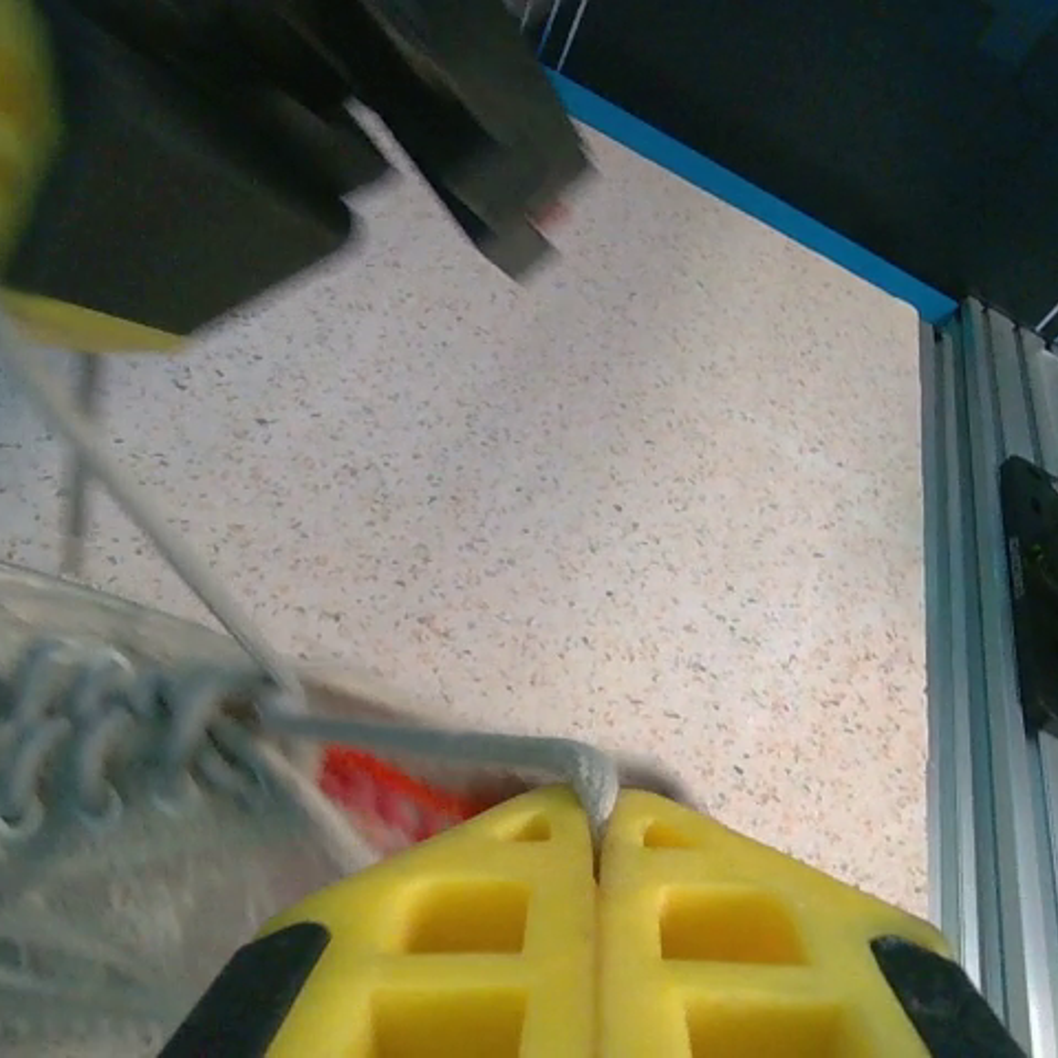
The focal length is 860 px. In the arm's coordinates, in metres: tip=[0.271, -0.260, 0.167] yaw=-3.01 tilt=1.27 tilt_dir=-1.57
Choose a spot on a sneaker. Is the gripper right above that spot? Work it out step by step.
Sneaker: pixel (98, 821)
Going straight down, the gripper lands: below the image
Error right in the image: about -0.071 m
Error up in the image: about 0.048 m
Image right, in the arm's axes = (cos(yaw), sin(yaw)) = (cos(-3.01), sin(-3.01)) = (-0.991, -0.131)
Image up, in the arm's axes = (-sin(yaw), cos(yaw)) = (0.131, -0.991)
Move = error right * image right + error up * image up = -0.071 * (-0.991, -0.131) + 0.048 * (0.131, -0.991) = (0.077, -0.038) m
Target = tip + move = (0.271, -0.260) + (0.077, -0.038) = (0.348, -0.298) m
Distance to move = sqrt(0.077^2 + (-0.038)^2) = 0.086 m
Lined up (within 0.02 m)? 0.086 >= 0.02, so no
